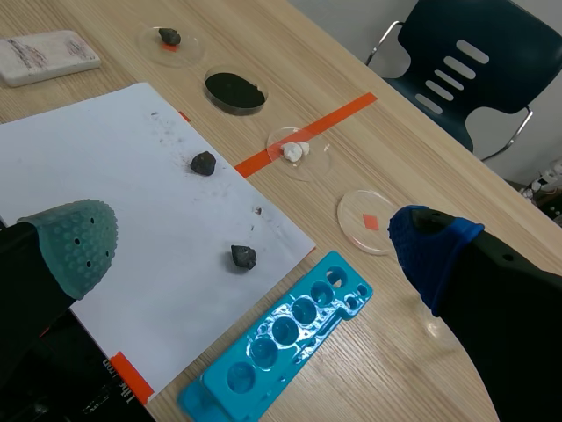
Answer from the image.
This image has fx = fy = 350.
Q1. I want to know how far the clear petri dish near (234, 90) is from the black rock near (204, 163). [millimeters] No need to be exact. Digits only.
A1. 153

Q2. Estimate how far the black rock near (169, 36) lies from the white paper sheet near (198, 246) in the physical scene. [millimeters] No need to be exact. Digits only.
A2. 322

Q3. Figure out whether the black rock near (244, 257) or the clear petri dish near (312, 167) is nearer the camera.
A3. black rock

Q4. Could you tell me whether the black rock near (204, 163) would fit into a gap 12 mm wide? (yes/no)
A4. no

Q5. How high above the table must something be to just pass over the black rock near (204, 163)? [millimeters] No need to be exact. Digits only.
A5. 16

